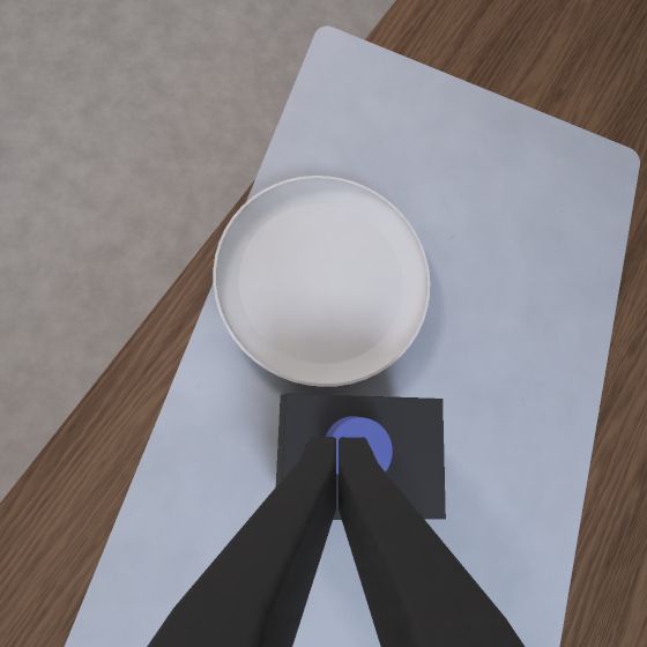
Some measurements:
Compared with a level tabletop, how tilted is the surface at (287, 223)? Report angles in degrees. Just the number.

0

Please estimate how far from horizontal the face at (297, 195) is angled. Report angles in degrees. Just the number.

26

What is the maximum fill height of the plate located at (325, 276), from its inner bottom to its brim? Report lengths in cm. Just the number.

1.2

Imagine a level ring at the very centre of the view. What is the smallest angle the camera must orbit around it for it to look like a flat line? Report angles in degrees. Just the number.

77

